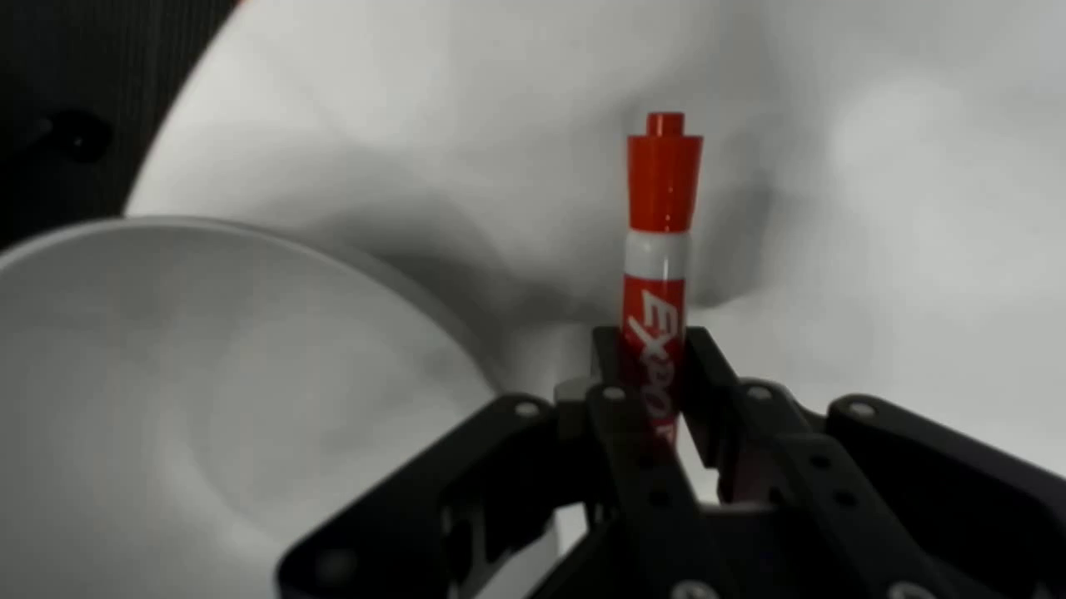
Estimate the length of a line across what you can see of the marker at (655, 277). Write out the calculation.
Physical span: about 1.5 cm
Endpoints: (625, 276), (685, 278)
Span in the image = sqrt((685 - 625)^2 + (278 - 276)^2) = 60 px
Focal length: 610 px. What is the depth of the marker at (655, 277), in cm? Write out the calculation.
Distance = focal length * physical span / span in the image = 610 * 1.5 / 60 = 15.2 cm
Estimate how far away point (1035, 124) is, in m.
0.18
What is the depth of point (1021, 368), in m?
0.20
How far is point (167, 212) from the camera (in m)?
0.19
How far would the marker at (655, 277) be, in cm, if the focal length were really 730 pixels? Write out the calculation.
Distance = focal length * physical span / span in the image = 730 * 1.5 / 60 = 18.2 cm
